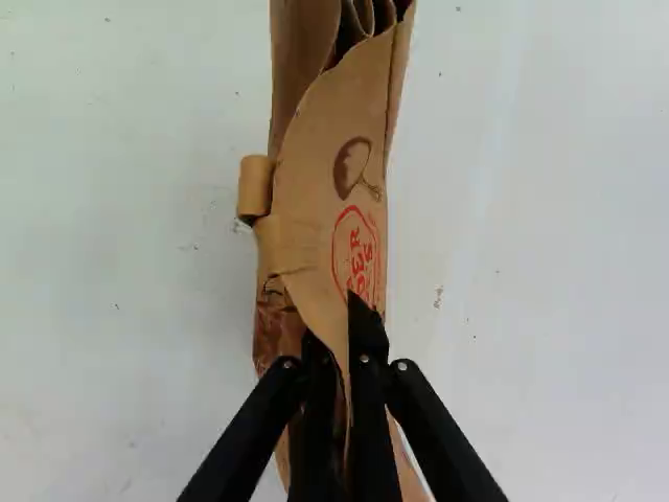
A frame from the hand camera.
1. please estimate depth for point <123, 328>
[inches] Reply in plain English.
Looking through the camera, point <123, 328> is about 13.7in away.
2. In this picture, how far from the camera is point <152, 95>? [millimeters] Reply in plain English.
The camera sees point <152, 95> at a depth of 358mm.
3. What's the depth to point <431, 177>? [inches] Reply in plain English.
Point <431, 177> is at a depth of 17.3in.
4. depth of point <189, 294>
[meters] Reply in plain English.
Measured from the camera, point <189, 294> is 0.364m away.
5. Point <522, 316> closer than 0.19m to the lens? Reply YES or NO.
NO
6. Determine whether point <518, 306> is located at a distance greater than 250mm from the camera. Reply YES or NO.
YES
